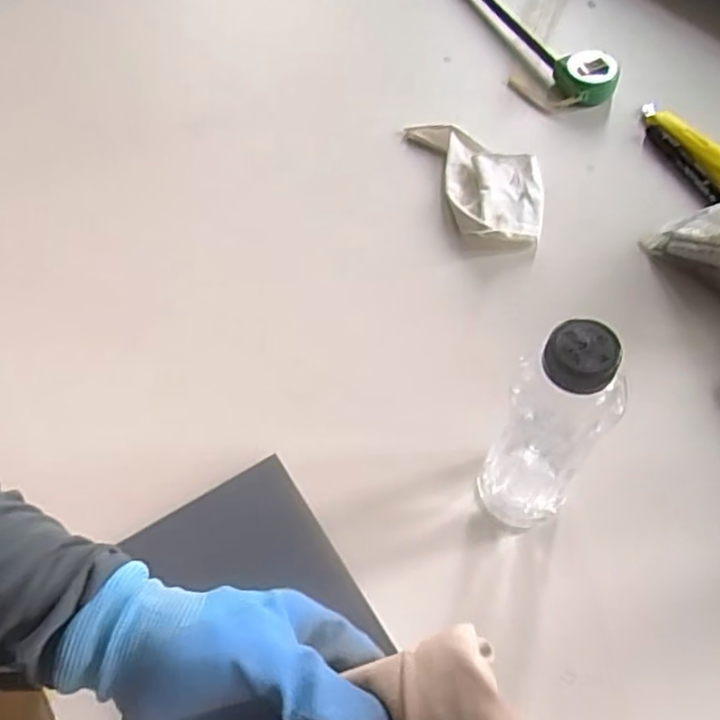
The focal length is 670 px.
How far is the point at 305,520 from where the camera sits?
1.754 feet

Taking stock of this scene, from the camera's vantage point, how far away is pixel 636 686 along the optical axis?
478 mm

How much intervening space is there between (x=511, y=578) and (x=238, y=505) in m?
0.224

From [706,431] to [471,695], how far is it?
0.418 m

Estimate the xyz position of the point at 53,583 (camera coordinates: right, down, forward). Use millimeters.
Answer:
(-135, 99, 295)

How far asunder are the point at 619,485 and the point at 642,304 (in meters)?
0.211

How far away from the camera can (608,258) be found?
0.681 m

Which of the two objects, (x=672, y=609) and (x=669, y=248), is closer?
(x=672, y=609)

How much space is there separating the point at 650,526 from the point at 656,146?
45.8 cm

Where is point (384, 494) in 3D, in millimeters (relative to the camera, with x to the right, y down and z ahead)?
(20, 112, 556)

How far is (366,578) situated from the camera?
0.522m

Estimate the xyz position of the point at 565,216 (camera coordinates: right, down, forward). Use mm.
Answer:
(222, -155, 716)

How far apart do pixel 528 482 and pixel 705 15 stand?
0.831 metres

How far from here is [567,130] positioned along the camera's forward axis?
31.32 inches

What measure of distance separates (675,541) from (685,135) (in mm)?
479

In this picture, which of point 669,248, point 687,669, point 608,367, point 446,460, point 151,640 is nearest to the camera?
point 151,640

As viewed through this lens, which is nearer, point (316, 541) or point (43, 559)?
point (43, 559)

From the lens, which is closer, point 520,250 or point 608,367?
point 608,367

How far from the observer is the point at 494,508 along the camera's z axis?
533mm

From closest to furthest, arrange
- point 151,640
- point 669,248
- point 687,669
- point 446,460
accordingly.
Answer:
1. point 151,640
2. point 687,669
3. point 446,460
4. point 669,248

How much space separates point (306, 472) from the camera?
0.567 m

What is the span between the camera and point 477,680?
0.259 m

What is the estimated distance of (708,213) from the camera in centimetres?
66.8
